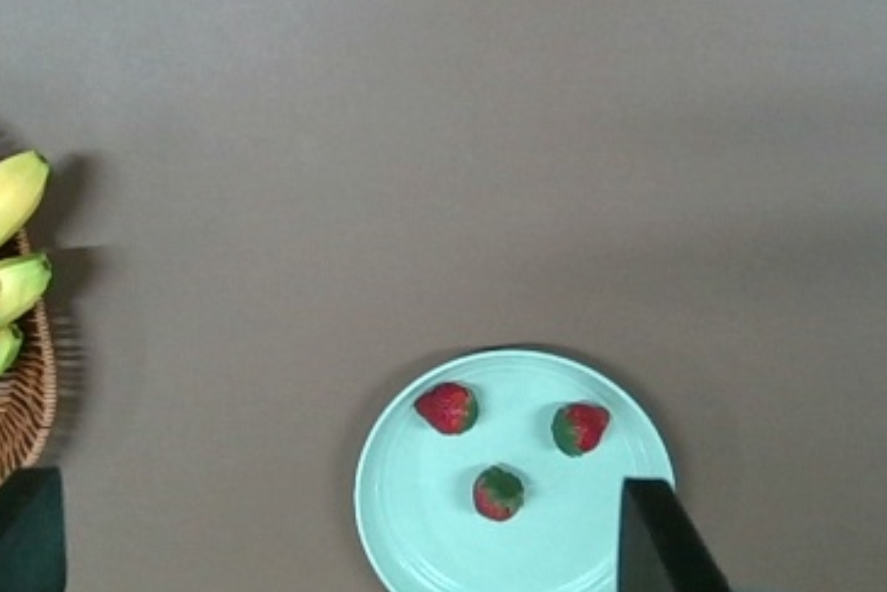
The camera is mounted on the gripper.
Query: left shift needed to align gripper with the red strawberry located at x=447, y=405?
Result: No.
Query: What's the remaining forward stroke to the red strawberry located at x=447, y=405?
Result: Estimated 40.7 centimetres.
